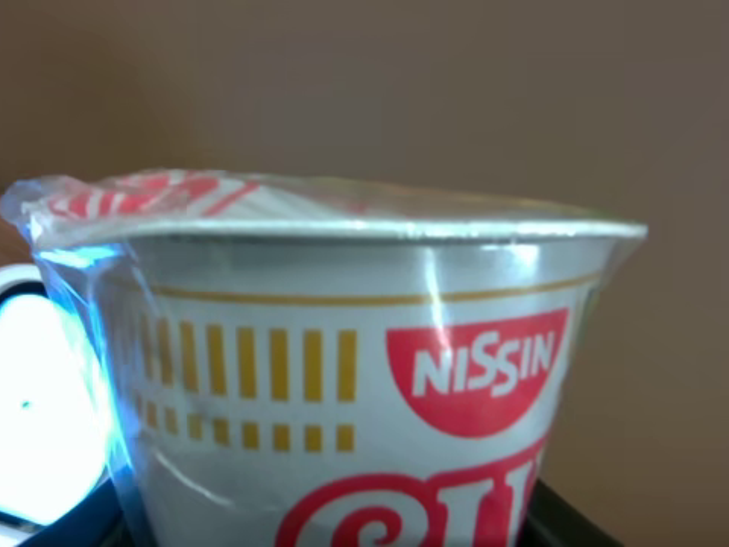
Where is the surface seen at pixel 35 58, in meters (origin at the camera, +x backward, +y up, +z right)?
(-0.223, 0.103, -0.158)

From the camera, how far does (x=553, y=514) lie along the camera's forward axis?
6.4cm

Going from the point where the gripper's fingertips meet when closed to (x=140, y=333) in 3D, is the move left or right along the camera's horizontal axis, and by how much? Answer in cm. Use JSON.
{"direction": "left", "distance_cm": 1.8}

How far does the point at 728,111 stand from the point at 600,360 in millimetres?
143

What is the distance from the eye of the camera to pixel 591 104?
0.198 m

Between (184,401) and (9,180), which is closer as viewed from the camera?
(184,401)

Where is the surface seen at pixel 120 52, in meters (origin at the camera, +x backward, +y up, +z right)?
(-0.215, 0.100, -0.111)

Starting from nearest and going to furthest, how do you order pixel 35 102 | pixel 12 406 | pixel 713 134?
pixel 12 406 → pixel 713 134 → pixel 35 102

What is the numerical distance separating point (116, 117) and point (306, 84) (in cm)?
10.2

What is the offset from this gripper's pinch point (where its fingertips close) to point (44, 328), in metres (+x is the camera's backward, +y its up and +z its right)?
(-0.093, 0.012, -0.121)

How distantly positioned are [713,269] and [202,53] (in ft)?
0.818

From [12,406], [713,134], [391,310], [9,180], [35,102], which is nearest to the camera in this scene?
[391,310]

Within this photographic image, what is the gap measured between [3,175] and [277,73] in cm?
18.9

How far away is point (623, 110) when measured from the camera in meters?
0.197

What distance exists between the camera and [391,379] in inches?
2.04

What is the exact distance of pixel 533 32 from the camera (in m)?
0.185

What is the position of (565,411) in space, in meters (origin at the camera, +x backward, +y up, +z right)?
(-0.319, -0.087, 0.126)

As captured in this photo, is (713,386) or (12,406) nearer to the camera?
(12,406)

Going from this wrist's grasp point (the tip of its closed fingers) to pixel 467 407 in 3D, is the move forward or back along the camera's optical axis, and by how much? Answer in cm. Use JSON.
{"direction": "back", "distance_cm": 3.9}

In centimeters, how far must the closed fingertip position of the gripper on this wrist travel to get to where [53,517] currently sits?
14.9

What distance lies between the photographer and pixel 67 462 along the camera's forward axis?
18.3 cm

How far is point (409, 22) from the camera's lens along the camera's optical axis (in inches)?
7.43

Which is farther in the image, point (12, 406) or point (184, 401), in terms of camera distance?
point (12, 406)

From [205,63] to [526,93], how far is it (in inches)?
5.36

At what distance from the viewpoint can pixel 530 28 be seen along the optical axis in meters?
0.184

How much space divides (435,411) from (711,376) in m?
0.290

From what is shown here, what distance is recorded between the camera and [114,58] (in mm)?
217
